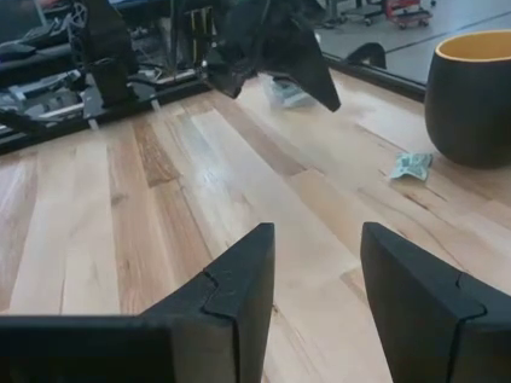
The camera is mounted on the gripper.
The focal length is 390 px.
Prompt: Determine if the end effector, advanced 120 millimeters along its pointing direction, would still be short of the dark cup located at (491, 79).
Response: yes

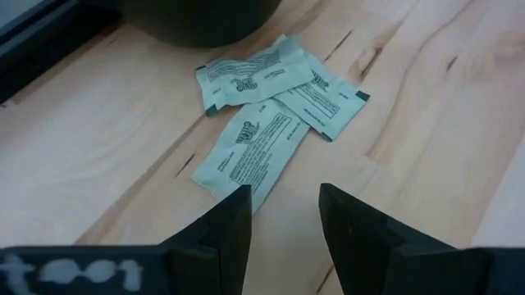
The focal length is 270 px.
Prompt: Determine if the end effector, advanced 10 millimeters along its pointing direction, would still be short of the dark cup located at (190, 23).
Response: yes

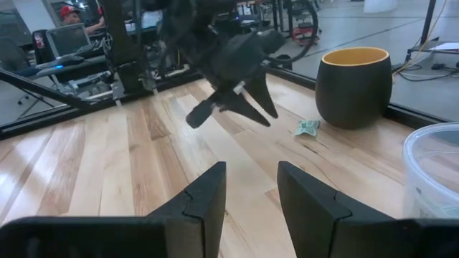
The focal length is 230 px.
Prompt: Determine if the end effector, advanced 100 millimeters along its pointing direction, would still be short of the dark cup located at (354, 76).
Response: yes

